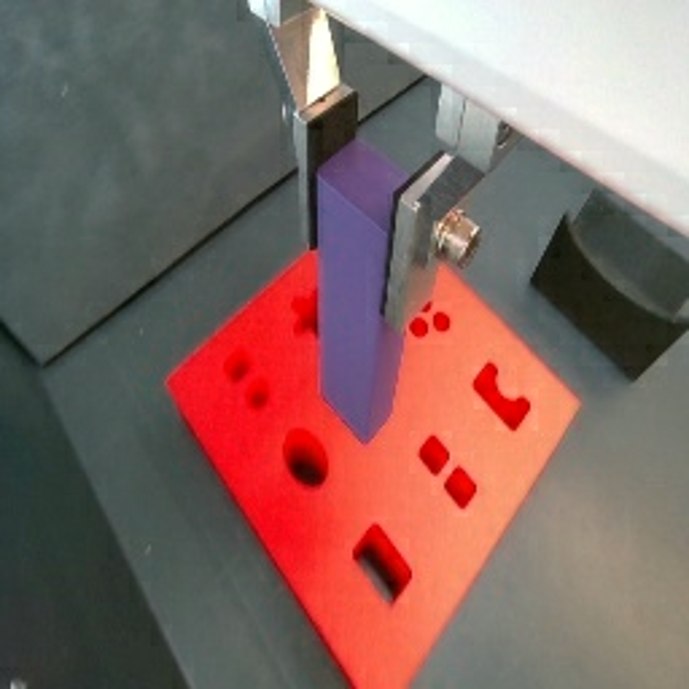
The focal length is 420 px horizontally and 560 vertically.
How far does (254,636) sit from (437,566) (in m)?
0.135

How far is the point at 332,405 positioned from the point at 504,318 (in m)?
0.265

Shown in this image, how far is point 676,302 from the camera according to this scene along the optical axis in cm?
41.5

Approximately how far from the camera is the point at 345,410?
0.207m

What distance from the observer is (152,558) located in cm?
31.7

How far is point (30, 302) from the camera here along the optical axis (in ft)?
1.181

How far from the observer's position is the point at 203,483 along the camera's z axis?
341mm

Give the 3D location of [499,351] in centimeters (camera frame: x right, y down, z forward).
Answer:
(13.2, 0.2, 34.2)

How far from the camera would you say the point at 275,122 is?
45.7 centimetres

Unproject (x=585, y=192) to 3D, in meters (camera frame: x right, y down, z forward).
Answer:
(0.293, -0.137, 0.491)

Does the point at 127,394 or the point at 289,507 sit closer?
the point at 289,507

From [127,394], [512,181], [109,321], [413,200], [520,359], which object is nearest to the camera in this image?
[413,200]

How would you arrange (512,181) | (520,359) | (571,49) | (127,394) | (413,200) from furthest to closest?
1. (512,181)
2. (127,394)
3. (520,359)
4. (413,200)
5. (571,49)

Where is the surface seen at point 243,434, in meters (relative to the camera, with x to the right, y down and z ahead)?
(-0.067, 0.047, 0.306)

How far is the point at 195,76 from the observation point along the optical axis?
40.7cm

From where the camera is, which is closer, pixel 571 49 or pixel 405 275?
pixel 571 49

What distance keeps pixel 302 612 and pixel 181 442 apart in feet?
0.471

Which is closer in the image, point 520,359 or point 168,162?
point 520,359

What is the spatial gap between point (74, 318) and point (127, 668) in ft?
0.778

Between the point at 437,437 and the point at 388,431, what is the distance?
0.036 m

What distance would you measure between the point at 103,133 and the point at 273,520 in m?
0.299

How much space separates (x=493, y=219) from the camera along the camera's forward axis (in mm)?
468

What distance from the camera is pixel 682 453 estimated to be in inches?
14.42
